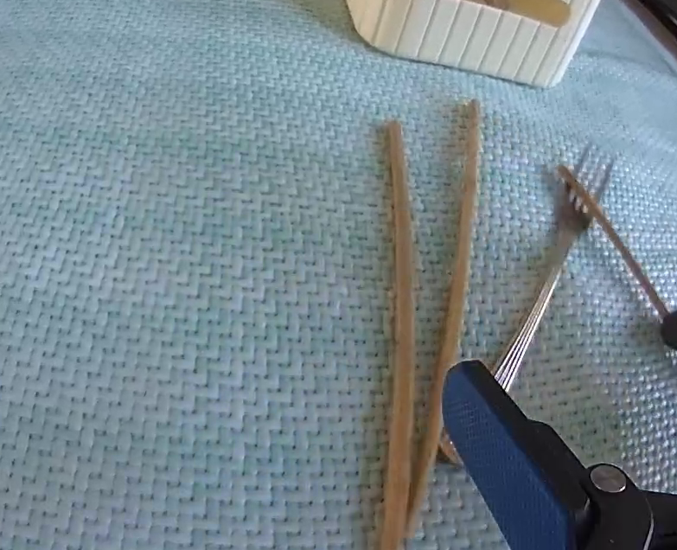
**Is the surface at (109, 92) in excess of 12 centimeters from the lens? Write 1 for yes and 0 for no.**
1

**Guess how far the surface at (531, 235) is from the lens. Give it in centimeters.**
Roughly 24.7 centimeters.

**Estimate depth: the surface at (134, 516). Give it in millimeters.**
Roughly 134 millimeters.

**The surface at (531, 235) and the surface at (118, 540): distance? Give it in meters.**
Roughly 0.213 meters.

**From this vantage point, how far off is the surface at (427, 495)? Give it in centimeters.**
Roughly 16.3 centimeters.

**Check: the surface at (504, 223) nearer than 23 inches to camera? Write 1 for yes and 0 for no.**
1

